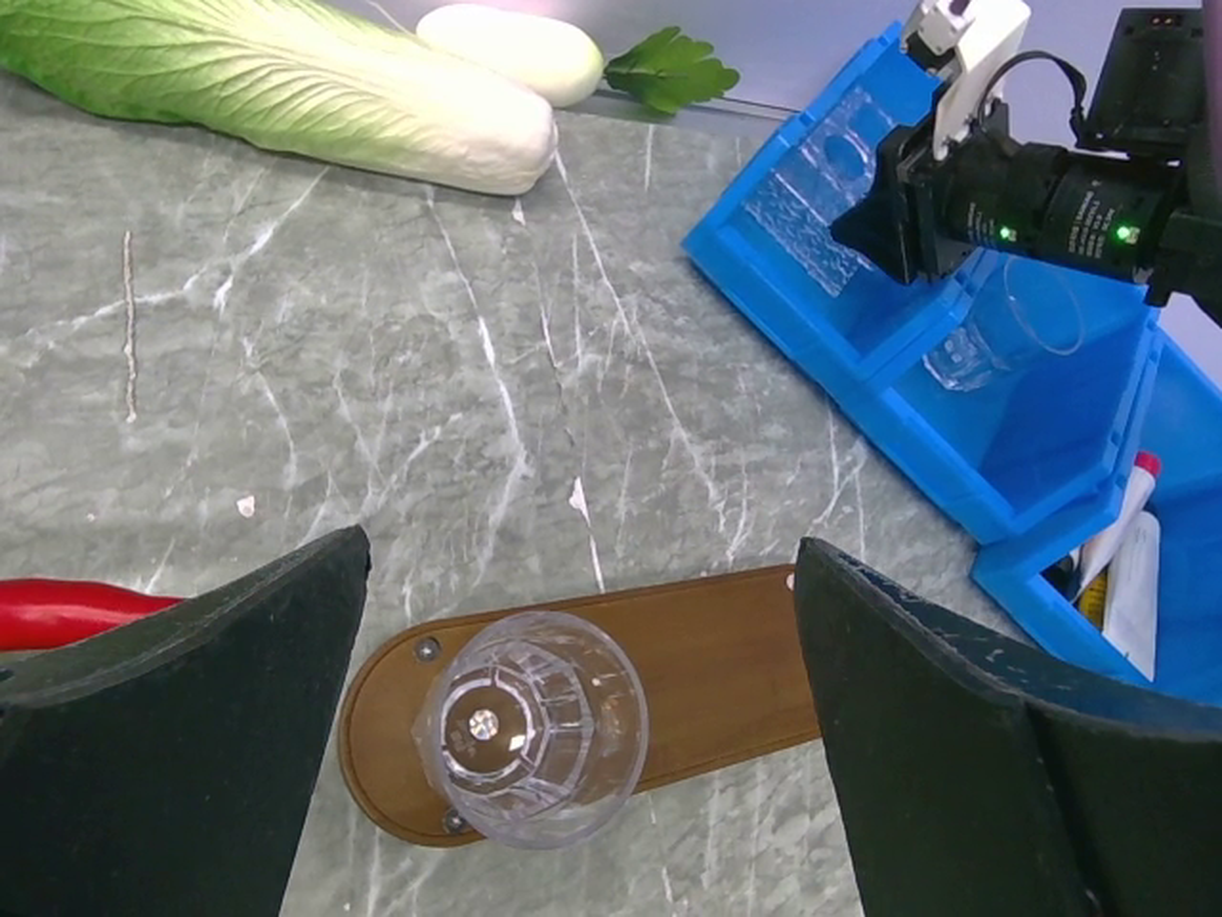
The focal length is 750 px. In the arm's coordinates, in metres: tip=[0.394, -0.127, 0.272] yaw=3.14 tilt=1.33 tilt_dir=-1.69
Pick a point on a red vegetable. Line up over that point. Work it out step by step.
Red vegetable: at (44, 612)
Spot straight below the gripper: (390, 686)
Offset right in the picture ≈ -0.117 m
Offset up in the picture ≈ 0.004 m
Picture right, in the arm's axes = (cos(yaw), sin(yaw)) = (cos(3.14), sin(3.14)) = (-1.000, 0.002)
Picture up, in the arm's axes = (-sin(yaw), cos(yaw)) = (-0.002, -1.000)
Move = offset right × picture right + offset up × picture up = -0.117 × (-1.000, 0.002) + 0.004 × (-0.002, -1.000) = (0.117, -0.004) m
Target = tip + move = (0.394, -0.127) + (0.117, -0.004) = (0.511, -0.131) m
Length of the move = √(0.117² + (-0.004)²) = 0.117 m
Lined up already (within 0.02 m)? 0.117 ≥ 0.02, so no
